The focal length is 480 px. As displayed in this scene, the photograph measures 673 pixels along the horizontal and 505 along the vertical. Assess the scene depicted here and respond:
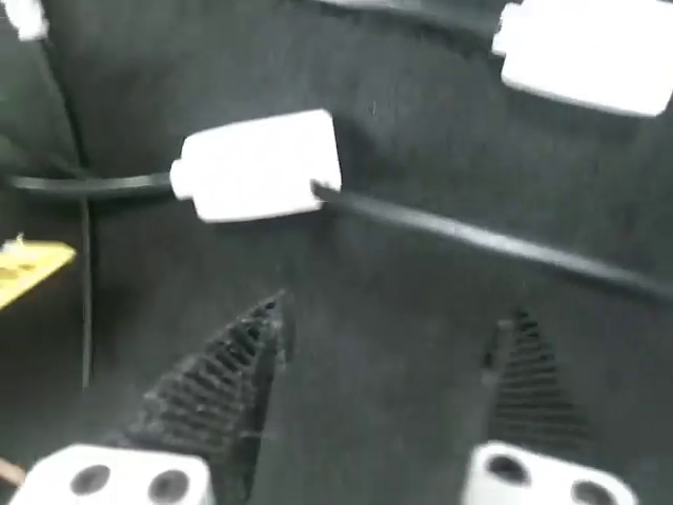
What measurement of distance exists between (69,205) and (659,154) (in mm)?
215

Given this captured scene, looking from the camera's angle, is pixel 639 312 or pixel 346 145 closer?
pixel 346 145

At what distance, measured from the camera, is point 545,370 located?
3.93 inches

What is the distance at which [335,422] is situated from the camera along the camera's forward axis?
207 mm

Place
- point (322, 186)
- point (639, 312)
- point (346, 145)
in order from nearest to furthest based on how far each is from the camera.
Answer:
point (322, 186)
point (346, 145)
point (639, 312)

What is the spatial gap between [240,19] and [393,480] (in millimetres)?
199

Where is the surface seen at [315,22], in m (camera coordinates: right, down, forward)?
(-0.005, -0.073, 0.157)

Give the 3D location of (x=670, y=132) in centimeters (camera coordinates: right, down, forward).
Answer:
(12.2, -4.0, 17.1)

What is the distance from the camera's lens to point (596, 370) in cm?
20.1

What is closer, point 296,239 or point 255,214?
point 255,214

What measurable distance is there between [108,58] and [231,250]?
0.253 ft

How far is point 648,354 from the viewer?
19.9cm

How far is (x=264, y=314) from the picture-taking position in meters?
0.12

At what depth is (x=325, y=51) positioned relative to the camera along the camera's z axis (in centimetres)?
16.0

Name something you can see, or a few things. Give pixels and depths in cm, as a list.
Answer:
- white socket block (258, 166): 14.8 cm

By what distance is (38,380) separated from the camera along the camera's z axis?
0.20 metres

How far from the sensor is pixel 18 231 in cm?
17.8

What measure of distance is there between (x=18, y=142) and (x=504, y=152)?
0.17 meters
